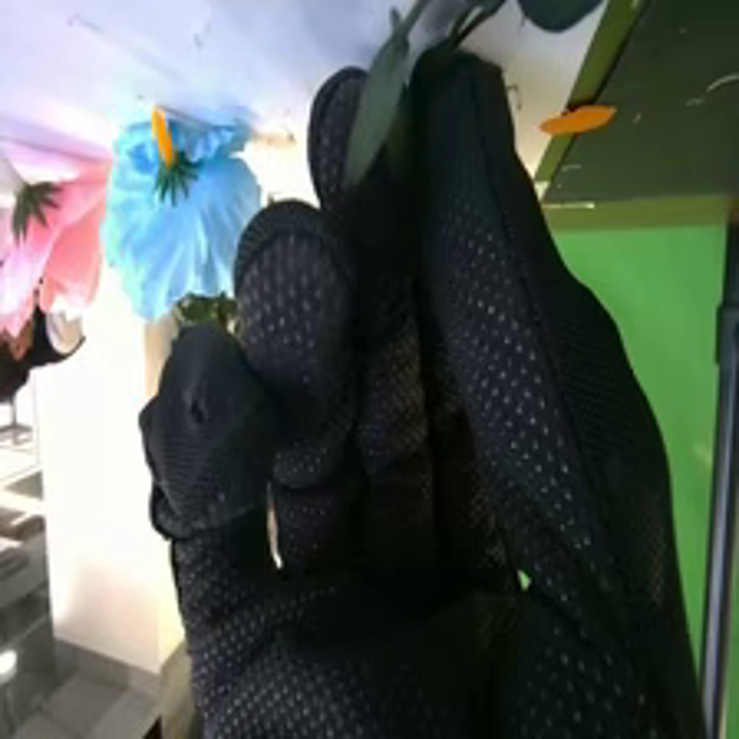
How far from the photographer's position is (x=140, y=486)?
2.807 m

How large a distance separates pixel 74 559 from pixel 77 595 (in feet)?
0.565

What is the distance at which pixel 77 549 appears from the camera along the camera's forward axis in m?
2.981

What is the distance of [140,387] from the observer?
276.3 cm

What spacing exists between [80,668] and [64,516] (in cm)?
70.5

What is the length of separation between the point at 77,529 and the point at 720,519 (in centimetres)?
382.3

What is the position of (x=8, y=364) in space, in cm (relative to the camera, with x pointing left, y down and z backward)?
(173.2, -0.6, -175.7)

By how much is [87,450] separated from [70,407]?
0.762ft

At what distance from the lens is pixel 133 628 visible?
114.12 inches

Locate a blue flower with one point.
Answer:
(179, 216)

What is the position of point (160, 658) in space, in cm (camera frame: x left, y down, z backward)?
(167.5, 128.8, -290.5)

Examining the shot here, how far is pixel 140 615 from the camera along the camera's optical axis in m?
2.877

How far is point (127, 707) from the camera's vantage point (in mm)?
2784

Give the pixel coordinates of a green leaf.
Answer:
(384, 107)

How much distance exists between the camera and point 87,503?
2928 millimetres

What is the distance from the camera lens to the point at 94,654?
9.806ft
